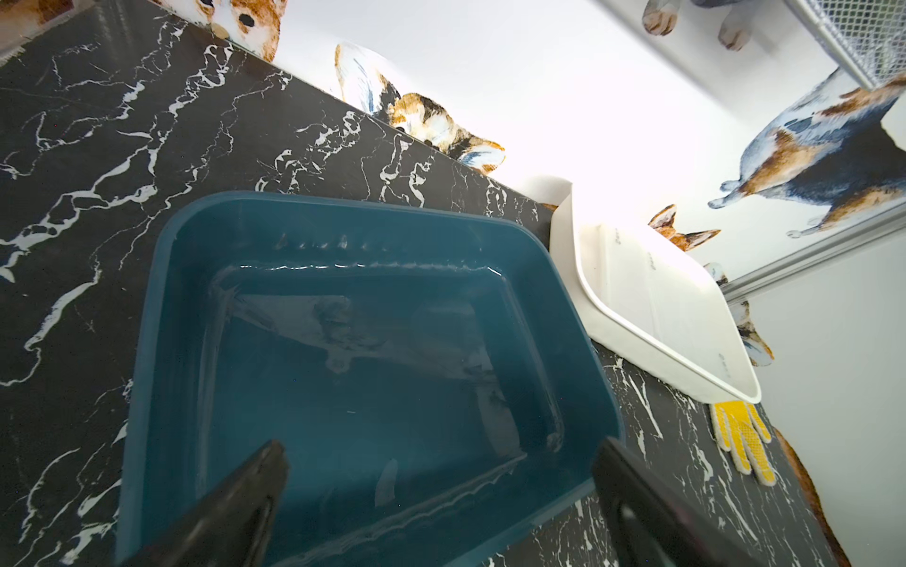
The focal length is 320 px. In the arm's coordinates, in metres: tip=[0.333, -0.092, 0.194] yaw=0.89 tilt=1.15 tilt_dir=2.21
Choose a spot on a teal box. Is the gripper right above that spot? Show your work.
Teal box: pixel (161, 343)
Spot straight below the gripper: (320, 491)
Gap right in the image ≈ -0.110 m
Gap up in the image ≈ 0.059 m
Image right, in the arm's axes = (cos(yaw), sin(yaw)) = (cos(0.89), sin(0.89)) = (0.629, 0.777)
Image up, in the arm's axes = (-sin(yaw), cos(yaw)) = (-0.777, 0.629)
Move = gap right × image right + gap up × image up = -0.110 × (0.629, 0.777) + 0.059 × (-0.777, 0.629) = (-0.115, -0.048) m
Target = tip + move = (0.333, -0.092) + (-0.115, -0.048) = (0.218, -0.140) m
Distance to move = √((-0.115)² + (-0.048)²) = 0.125 m
Lined up (within 0.02 m)? 0.125 ≥ 0.02, so no
